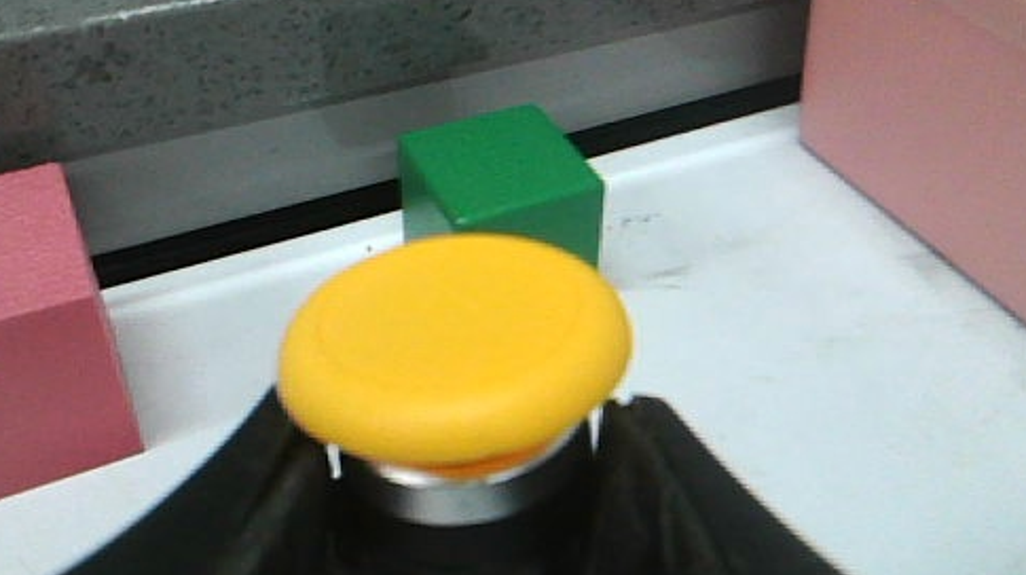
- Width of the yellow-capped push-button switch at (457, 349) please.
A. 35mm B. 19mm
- A
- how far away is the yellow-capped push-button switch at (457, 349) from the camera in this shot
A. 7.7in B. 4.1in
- B
